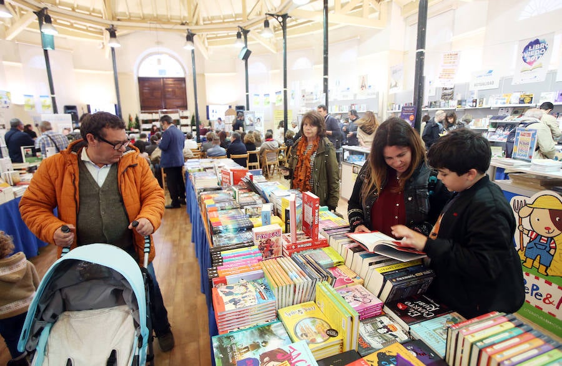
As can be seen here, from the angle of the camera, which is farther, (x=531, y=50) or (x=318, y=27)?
(x=318, y=27)

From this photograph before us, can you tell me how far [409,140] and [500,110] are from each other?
8653mm

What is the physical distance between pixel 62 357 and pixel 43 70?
1694cm

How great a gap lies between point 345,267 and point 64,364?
4.77 feet

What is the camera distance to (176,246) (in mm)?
4672

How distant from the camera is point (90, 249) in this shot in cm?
146

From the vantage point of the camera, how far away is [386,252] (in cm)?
152

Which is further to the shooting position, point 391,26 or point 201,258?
point 391,26

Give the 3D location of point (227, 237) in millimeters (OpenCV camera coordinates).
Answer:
(-387, 398, 2129)

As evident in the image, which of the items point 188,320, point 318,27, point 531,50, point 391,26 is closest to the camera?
point 188,320

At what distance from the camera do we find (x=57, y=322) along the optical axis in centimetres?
150

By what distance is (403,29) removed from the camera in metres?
12.0

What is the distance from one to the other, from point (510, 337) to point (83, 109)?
19.1 meters

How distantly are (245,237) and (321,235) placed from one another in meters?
0.54

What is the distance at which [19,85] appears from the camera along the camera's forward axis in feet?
42.5

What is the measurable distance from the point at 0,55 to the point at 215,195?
583 inches

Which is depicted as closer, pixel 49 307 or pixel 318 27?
pixel 49 307

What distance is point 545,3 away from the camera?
7801 mm

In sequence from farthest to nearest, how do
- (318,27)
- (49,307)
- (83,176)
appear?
(318,27) > (83,176) > (49,307)

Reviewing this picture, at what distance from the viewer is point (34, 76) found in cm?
1335

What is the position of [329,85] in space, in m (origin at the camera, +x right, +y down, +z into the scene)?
(2.44, -4.95, 14.85)

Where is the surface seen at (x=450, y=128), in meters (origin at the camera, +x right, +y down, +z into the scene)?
(4.32, -1.40, 7.50)

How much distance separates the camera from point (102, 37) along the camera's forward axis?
15516 millimetres
